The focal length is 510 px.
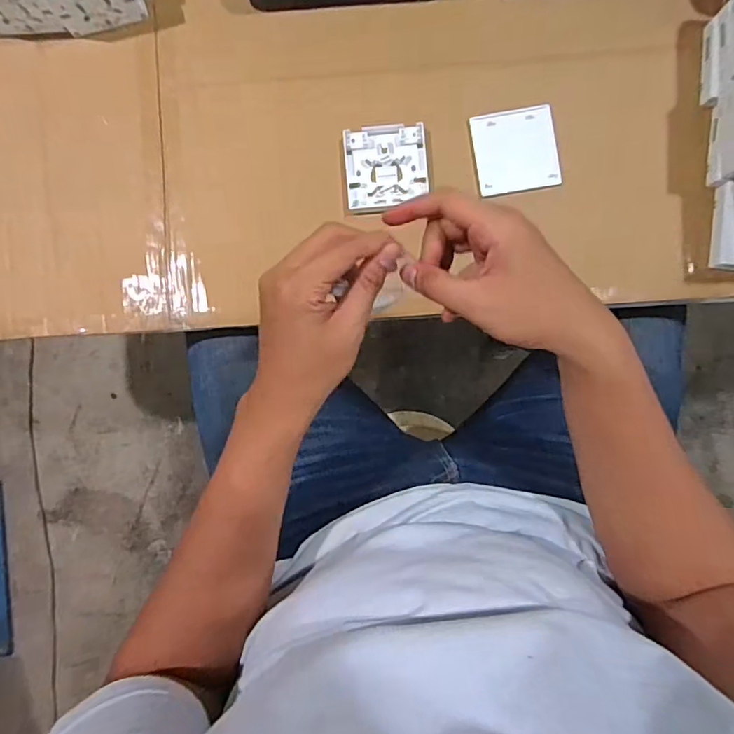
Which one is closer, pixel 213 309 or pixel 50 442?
pixel 213 309

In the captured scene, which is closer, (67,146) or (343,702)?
(343,702)

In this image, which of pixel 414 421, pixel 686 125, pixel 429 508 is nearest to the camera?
pixel 429 508

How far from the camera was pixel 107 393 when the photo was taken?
4.184 feet

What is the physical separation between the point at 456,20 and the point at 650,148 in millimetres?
247

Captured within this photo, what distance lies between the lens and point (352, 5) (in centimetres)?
53.6

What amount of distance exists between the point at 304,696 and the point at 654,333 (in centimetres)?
51.9

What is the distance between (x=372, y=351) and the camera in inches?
49.45

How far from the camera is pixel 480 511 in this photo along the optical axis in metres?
0.436

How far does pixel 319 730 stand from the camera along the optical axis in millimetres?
248

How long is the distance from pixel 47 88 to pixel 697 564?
2.569ft

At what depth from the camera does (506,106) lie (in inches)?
21.56

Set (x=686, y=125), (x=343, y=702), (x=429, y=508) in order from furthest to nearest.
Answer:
(x=686, y=125) > (x=429, y=508) > (x=343, y=702)

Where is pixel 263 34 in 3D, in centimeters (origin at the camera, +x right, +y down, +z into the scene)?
(-11.2, -36.2, 55.1)

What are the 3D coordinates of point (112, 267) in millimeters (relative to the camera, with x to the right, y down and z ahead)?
(-284, -110, 564)

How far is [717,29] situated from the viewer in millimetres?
517

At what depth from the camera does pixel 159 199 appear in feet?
1.847

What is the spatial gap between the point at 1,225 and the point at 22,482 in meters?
0.983

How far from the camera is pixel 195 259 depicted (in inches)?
22.18

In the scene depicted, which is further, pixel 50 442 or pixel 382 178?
pixel 50 442

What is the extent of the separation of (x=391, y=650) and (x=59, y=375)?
1283mm

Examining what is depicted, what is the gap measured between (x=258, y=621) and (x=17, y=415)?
3.997 ft

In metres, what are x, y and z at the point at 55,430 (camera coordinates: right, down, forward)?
(-0.798, 0.163, 1.299)
